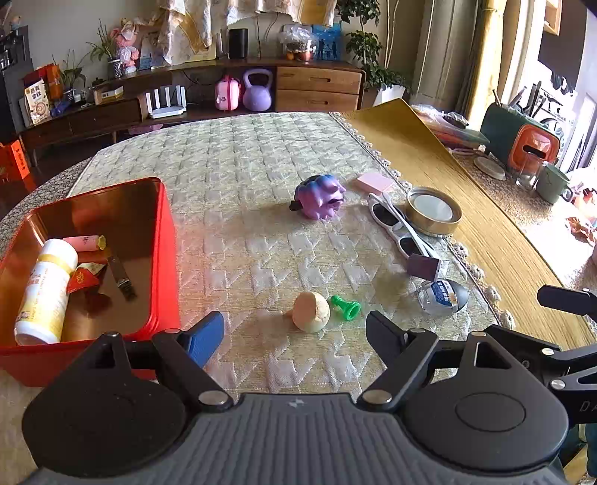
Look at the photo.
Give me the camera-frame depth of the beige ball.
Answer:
0.205 m
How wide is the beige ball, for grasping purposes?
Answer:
0.029 m
